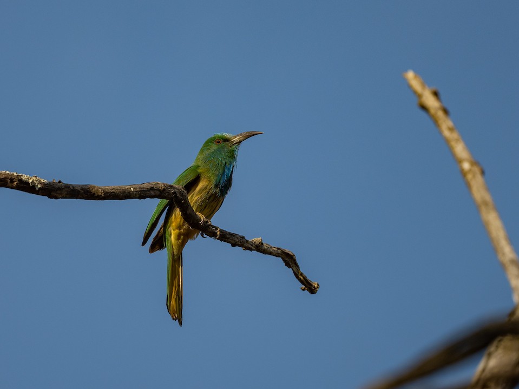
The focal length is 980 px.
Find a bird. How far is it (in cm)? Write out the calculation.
Position in the image: (201, 199)
Edges: (168, 310), (224, 133)
Size in the image = √((224 − 168)² + (310 − 133)²) = 186 px
Real size ≈ 26.5 cm
Depth = focal length × real size / size in the image = 980 × 26.5 / 186 = 139.6 cm
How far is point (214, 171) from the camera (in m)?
1.425
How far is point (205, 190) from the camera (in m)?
1.398
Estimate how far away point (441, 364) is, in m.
0.643
